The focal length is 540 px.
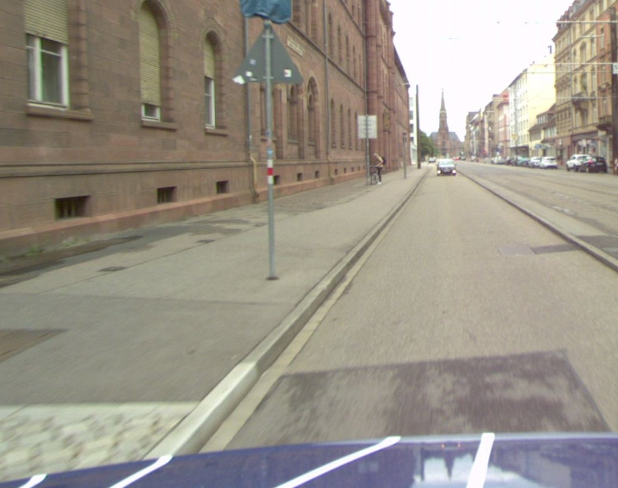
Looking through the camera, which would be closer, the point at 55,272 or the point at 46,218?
the point at 55,272

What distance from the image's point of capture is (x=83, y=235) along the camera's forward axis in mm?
11004

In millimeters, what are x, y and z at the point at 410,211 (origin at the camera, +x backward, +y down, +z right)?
(-17623, -1004, 3335)

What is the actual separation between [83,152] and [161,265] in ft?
11.3

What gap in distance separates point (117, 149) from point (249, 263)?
469 centimetres

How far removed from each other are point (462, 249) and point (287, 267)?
317 centimetres

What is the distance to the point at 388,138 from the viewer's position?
180 ft

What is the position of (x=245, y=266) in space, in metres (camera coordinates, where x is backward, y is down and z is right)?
(-8.82, 0.29, -0.80)

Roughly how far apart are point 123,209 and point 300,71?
14.9 m

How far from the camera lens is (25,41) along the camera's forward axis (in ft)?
33.8

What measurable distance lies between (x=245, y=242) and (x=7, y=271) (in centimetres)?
324

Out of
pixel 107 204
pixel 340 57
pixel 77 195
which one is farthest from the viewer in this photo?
pixel 340 57

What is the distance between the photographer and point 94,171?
37.5 ft

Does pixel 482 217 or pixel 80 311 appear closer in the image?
pixel 80 311

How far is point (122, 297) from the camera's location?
7228 mm

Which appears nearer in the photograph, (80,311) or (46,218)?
(80,311)

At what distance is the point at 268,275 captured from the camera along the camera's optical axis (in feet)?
26.7

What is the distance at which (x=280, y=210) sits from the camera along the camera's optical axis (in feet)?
57.1

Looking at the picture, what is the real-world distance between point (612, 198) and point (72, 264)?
15.1 m

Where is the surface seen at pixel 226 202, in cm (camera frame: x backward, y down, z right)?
(-1688, -125, -207)

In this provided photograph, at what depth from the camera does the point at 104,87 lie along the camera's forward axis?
11666mm

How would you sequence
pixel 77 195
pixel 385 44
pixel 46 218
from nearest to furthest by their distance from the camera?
1. pixel 46 218
2. pixel 77 195
3. pixel 385 44

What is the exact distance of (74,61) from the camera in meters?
11.0
